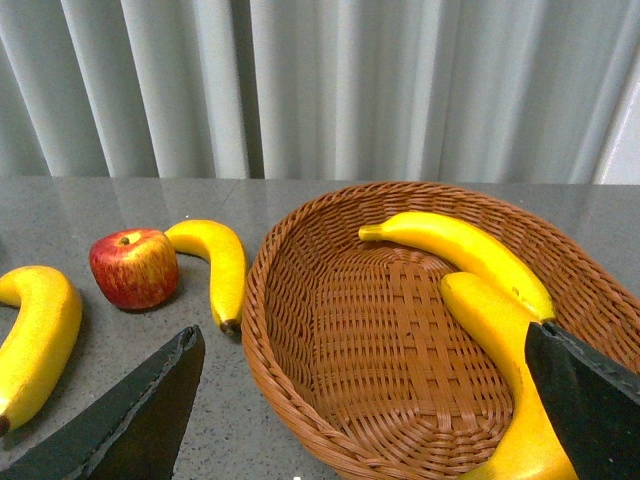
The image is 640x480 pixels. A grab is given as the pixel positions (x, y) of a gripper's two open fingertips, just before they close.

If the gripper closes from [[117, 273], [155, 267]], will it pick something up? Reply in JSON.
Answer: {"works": false, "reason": "too_narrow"}

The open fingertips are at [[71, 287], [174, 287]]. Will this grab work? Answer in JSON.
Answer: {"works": false, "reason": "slips"}

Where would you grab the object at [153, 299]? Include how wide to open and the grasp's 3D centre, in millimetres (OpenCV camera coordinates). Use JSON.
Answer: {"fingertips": [[87, 278], [183, 261]], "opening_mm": 81, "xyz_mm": [-165, 23, 355]}

